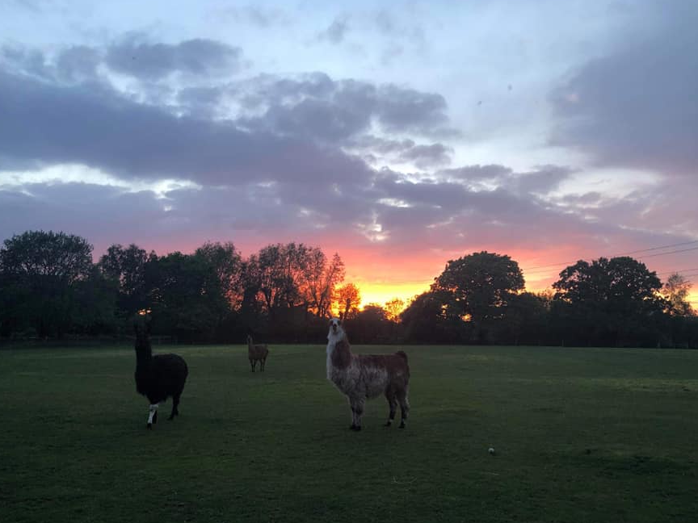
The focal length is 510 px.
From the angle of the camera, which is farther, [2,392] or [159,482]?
[2,392]

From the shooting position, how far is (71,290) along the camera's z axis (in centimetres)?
6920

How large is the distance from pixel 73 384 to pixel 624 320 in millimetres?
78363

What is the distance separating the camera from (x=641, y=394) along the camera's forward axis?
18470mm

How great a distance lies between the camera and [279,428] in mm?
11612

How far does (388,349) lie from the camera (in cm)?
6004

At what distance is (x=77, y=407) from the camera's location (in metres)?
14.4

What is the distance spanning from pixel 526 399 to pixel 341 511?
40.6ft

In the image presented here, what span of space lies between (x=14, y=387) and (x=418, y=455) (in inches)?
670

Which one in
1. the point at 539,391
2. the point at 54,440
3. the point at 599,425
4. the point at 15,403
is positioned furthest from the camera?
the point at 539,391

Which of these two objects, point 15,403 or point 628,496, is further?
point 15,403

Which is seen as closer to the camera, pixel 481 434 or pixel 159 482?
pixel 159 482

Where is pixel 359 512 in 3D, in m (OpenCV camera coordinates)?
(0.13, 3.08, 6.26)

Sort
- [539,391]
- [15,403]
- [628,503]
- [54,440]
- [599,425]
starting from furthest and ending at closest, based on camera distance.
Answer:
[539,391] > [15,403] > [599,425] > [54,440] > [628,503]

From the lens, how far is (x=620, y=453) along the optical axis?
9214 mm

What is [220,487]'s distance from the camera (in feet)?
23.8

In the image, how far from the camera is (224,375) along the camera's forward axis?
2505 centimetres

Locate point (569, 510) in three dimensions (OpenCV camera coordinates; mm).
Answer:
(2784, 3142, 6401)

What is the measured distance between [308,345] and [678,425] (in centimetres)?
5931

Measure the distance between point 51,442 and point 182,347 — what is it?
57.3 metres

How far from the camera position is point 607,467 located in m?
8.38

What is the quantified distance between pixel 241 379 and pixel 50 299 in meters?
54.9

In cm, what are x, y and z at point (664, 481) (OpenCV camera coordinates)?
(476, 333, 767)
